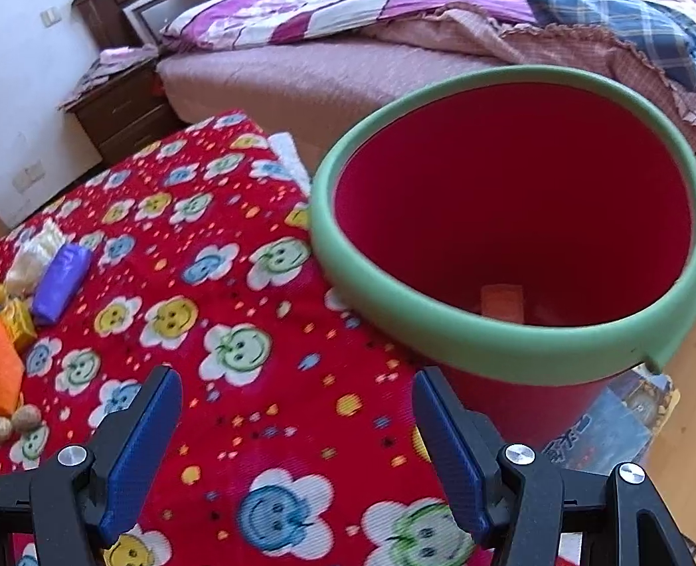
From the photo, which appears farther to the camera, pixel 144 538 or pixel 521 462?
pixel 144 538

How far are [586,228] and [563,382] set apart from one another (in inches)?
8.44

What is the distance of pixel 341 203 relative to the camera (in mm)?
243

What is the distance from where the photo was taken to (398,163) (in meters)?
0.301

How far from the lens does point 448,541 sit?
11.4 centimetres

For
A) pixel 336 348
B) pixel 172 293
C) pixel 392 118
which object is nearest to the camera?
pixel 336 348

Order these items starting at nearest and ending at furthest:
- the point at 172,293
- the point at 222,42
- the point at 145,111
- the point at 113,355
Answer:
the point at 113,355 < the point at 172,293 < the point at 222,42 < the point at 145,111

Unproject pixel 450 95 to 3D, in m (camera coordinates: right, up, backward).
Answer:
(0.083, 0.144, -0.289)

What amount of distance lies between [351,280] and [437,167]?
182 millimetres

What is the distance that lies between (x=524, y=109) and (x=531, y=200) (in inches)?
3.23

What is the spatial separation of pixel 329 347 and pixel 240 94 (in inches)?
40.47

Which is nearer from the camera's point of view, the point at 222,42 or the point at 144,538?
the point at 144,538

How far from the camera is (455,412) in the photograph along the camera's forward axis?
9.4cm

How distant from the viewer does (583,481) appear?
0.237ft

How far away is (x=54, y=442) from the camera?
6.92 inches

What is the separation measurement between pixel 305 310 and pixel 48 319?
205 mm

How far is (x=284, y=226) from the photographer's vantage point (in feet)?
0.805

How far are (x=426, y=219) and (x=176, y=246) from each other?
20.7cm

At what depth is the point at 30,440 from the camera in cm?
17.9

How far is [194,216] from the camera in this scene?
29.1 cm

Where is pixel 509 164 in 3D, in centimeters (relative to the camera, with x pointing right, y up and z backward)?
(13.7, 9.7, -31.6)

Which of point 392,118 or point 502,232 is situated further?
point 502,232

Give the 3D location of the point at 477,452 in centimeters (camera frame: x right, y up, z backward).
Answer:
(2.8, -3.6, -8.0)
